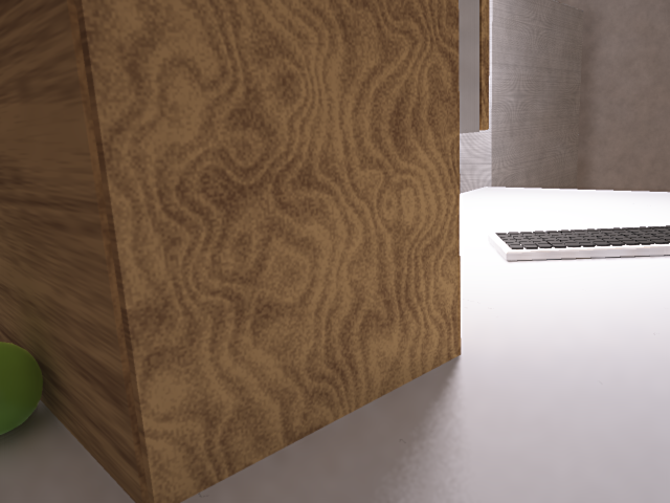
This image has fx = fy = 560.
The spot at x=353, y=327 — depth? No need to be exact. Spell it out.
Three hundred eighty-one millimetres
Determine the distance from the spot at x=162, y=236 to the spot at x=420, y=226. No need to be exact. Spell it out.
Two hundred three millimetres
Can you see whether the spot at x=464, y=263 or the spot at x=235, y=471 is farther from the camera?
The spot at x=464, y=263
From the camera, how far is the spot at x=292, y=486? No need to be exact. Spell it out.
Three hundred fourteen millimetres
